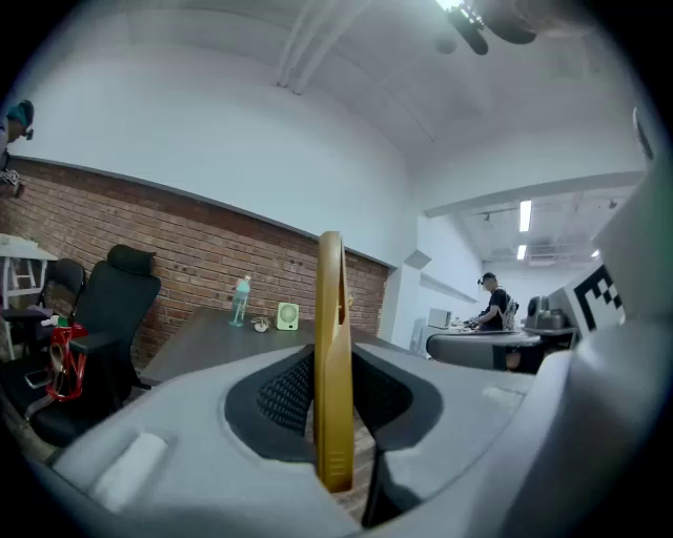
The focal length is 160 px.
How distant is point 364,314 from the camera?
5.264 ft

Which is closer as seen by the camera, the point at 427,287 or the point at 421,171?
the point at 421,171

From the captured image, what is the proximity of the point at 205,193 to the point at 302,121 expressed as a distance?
3.475ft

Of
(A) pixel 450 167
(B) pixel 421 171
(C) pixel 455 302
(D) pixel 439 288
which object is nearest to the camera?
(A) pixel 450 167

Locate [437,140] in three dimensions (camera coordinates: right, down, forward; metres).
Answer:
(1.475, -1.810, 1.654)

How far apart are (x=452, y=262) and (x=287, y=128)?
3429mm

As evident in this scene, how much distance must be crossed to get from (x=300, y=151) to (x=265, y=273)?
101.5 centimetres

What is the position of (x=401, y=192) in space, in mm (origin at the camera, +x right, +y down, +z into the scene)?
(860, -958, 1844)

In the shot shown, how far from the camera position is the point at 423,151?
1847 millimetres

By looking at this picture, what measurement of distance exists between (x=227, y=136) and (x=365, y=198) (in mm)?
1283

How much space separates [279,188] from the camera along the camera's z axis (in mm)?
1025

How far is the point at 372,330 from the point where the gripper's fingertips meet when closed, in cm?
174.6

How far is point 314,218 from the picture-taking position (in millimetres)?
1179

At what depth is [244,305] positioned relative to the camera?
76.3 centimetres

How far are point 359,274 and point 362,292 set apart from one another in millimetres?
191

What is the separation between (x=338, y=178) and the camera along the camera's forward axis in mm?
1308

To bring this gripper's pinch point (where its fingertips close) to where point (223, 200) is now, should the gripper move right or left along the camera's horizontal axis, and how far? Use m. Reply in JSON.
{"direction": "left", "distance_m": 0.697}

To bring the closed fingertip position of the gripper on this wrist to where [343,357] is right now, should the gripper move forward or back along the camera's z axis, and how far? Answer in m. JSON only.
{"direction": "back", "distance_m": 0.026}

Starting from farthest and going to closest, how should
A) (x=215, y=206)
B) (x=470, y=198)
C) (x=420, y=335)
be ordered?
1. (x=420, y=335)
2. (x=470, y=198)
3. (x=215, y=206)

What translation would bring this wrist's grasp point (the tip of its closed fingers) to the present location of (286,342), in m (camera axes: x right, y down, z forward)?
(-0.241, 0.313, 0.601)

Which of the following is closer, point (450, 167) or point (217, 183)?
point (217, 183)

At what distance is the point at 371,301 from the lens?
5.466ft

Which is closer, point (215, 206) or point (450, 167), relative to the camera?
point (215, 206)

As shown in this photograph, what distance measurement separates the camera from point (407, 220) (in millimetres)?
1760

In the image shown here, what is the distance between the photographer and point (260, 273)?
3.528 feet

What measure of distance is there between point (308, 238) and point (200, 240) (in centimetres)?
80.1

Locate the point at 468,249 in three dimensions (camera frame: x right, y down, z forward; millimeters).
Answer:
(3703, -481, 3601)
